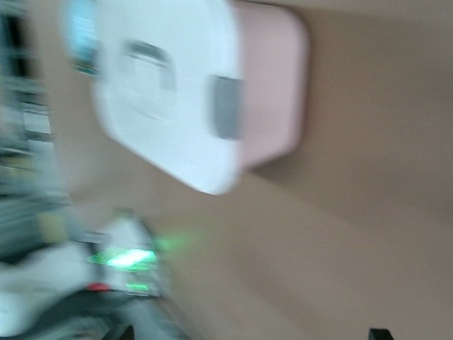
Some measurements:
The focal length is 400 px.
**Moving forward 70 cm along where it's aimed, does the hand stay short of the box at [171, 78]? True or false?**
False.

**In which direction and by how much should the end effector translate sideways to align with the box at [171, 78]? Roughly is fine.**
Left: 11 cm.

